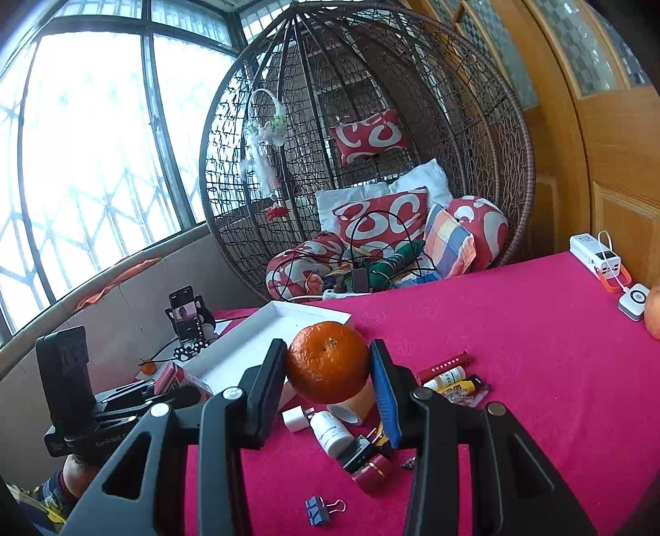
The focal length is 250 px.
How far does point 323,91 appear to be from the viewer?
85.2 cm

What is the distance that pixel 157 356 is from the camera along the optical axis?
604mm

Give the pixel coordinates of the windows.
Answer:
[90, 173]

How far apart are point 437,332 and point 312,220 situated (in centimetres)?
80.9

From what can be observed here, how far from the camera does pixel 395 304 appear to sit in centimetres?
51.2

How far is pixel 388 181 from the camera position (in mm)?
1063

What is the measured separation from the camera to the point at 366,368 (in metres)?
0.108

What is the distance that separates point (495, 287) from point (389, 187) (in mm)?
743

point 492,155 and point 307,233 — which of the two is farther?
point 307,233

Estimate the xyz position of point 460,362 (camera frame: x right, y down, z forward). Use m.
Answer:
(0.180, 0.112, 0.298)

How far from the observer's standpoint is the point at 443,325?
0.397 metres

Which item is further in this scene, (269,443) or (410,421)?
(269,443)

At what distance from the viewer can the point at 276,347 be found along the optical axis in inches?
4.27

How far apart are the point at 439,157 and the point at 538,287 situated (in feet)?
2.394

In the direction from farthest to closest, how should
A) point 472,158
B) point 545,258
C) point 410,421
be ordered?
point 472,158 > point 545,258 > point 410,421

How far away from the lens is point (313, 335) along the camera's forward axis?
0.113 metres

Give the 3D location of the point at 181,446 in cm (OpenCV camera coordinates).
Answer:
(-4.8, 5.6, 6.1)

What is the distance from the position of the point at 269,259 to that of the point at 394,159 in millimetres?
714
